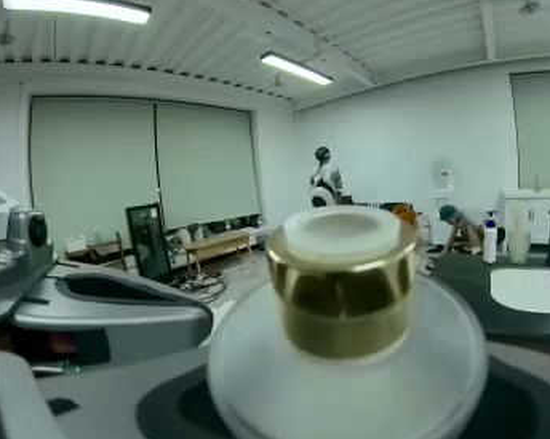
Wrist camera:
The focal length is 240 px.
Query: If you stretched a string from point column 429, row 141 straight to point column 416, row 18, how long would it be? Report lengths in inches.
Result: About 64 inches
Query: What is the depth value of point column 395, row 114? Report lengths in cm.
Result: About 304 centimetres
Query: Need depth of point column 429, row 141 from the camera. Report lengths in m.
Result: About 2.74 metres
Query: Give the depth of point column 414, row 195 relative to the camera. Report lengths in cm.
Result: About 304 centimetres
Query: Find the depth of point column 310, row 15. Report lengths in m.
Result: About 1.90 metres
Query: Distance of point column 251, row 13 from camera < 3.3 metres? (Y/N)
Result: Y
